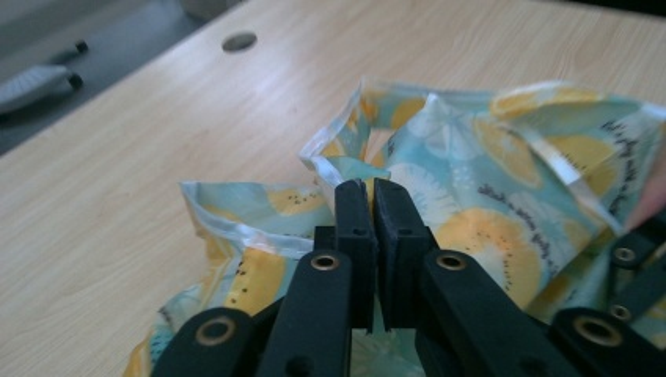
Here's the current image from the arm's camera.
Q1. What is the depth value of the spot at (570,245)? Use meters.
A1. 0.123 meters

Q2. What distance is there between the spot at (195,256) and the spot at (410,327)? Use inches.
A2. 9.2 inches

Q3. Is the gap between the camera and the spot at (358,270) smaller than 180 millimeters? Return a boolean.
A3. true

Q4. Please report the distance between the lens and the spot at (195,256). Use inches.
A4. 10.8 inches

